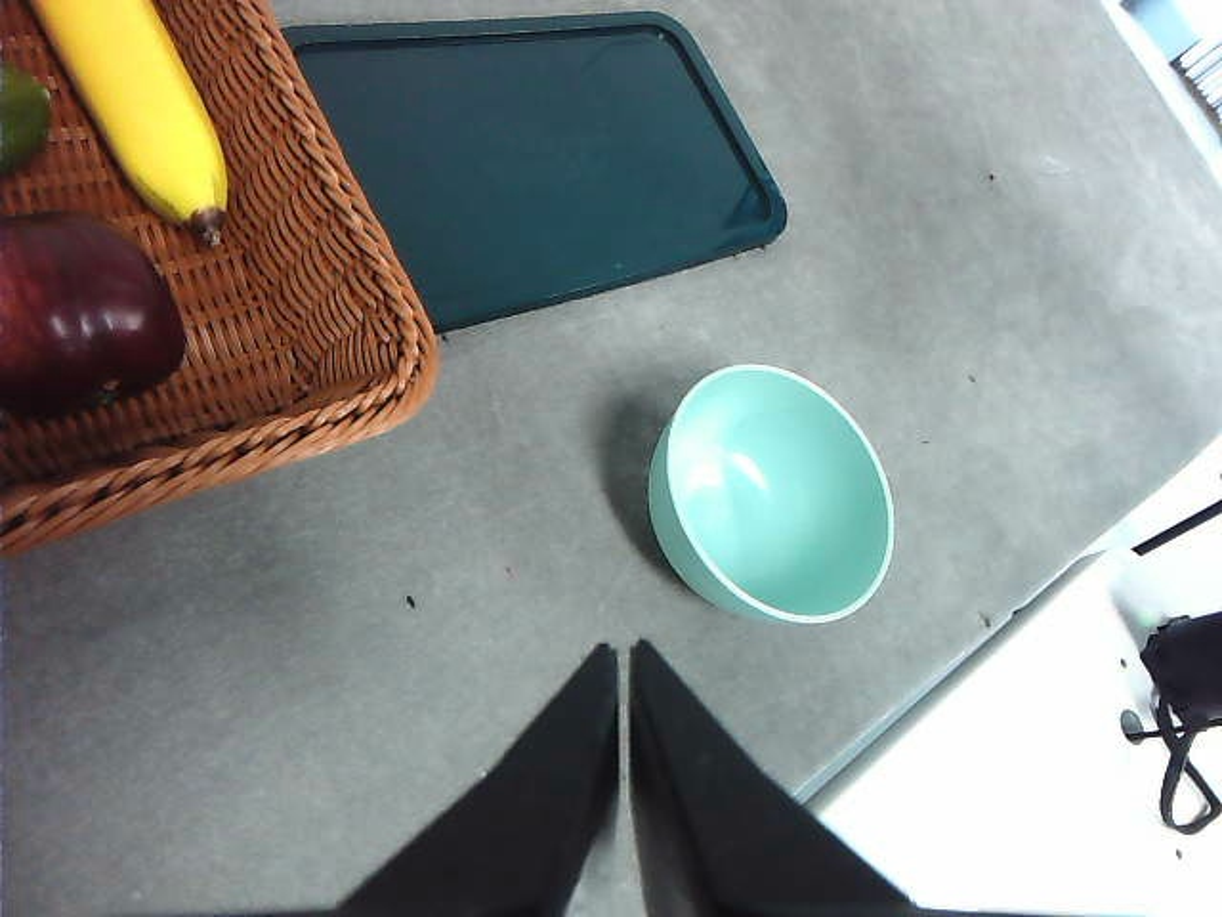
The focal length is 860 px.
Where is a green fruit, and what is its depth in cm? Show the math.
Pixel: (21, 115)
Endpoints: (25, 71), (25, 165)
Apparent size = 165 - 71 = 94 px
True size ≈ 3.2 cm
Distance from the camera = focal length × true size / apparent size = 860 × 3.2 / 94 = 29.3 cm
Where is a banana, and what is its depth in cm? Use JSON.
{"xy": [134, 98], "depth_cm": 31.7}
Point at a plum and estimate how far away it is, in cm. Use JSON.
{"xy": [83, 312], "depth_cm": 26.6}
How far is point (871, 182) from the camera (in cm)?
58.7
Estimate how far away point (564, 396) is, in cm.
41.2
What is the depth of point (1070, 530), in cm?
54.7
